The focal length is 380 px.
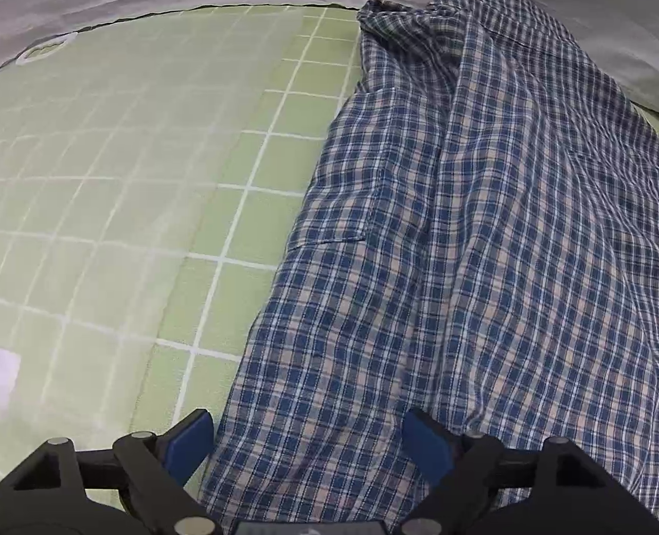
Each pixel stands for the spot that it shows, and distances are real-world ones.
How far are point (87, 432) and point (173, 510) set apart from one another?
0.12 meters

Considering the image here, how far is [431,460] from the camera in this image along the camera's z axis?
10.0 cm

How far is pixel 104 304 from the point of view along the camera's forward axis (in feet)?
0.55

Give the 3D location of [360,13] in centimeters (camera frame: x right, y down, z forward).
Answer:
(2.8, -21.1, 26.1)

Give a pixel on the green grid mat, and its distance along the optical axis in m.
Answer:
[76, 219], 0.191 m

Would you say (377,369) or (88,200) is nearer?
(377,369)

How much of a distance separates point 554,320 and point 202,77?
0.28 meters

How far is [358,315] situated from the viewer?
0.498 ft

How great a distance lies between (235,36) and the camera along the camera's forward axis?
29.1 centimetres

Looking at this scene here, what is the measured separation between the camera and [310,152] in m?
0.22

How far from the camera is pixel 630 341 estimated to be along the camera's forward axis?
142 mm

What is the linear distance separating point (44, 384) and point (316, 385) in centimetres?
13.9

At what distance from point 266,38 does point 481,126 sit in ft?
0.69

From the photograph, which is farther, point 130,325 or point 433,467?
point 130,325

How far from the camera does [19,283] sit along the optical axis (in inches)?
6.68

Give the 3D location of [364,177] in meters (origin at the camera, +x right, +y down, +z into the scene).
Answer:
(0.017, -0.044, 0.181)

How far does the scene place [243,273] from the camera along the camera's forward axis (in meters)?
0.18

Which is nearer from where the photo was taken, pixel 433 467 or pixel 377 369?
pixel 433 467
